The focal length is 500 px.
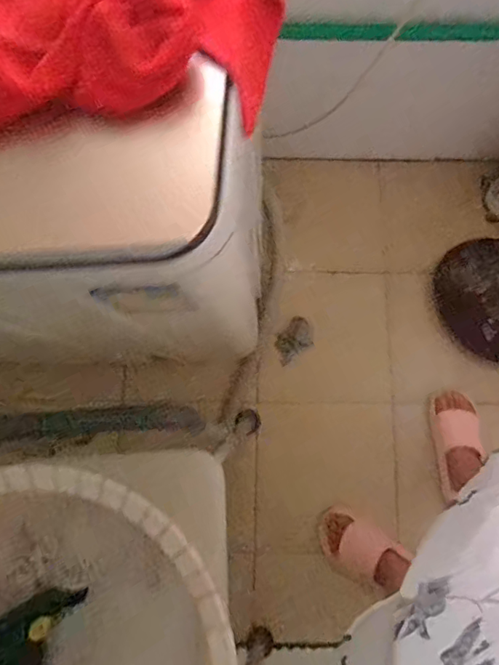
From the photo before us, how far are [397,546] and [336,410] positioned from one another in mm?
290

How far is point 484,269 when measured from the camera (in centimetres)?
113.9

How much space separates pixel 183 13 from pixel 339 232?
1.002 meters

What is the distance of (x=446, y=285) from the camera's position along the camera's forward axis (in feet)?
3.751

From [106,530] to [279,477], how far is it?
466 mm

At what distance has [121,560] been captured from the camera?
732 millimetres

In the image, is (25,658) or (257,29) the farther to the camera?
(25,658)

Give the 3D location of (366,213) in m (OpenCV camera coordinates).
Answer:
(0.297, -0.302, 1.211)

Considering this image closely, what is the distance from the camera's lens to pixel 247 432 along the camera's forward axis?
44.05 inches

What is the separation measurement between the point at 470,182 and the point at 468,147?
9.3 centimetres

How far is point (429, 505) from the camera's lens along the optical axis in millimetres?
1078

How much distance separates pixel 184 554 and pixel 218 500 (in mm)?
194

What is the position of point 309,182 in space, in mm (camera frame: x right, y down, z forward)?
(148, -370, 1176)

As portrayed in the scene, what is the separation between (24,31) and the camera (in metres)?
0.241

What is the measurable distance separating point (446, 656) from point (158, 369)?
2.300ft

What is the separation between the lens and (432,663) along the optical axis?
46.1 centimetres

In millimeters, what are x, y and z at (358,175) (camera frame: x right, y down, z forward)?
(276, -398, 1205)

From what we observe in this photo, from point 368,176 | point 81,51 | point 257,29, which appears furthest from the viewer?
point 368,176

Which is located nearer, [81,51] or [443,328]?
[81,51]

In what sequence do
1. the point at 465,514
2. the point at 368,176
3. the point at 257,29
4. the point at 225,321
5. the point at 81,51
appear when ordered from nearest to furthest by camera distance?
the point at 81,51 → the point at 257,29 → the point at 465,514 → the point at 225,321 → the point at 368,176

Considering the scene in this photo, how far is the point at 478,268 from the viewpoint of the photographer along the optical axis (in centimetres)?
114.0

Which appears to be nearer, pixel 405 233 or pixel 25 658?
pixel 25 658

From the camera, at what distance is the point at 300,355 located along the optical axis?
113.7 cm
